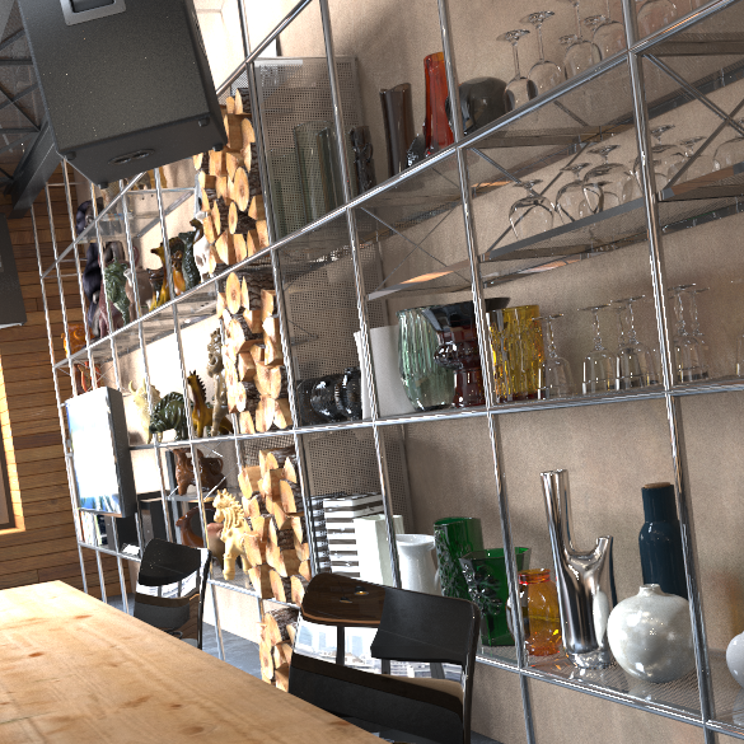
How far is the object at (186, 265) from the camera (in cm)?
468.0
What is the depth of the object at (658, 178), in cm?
225.4
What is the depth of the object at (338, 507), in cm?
363.2
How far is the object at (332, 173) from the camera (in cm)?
321.3
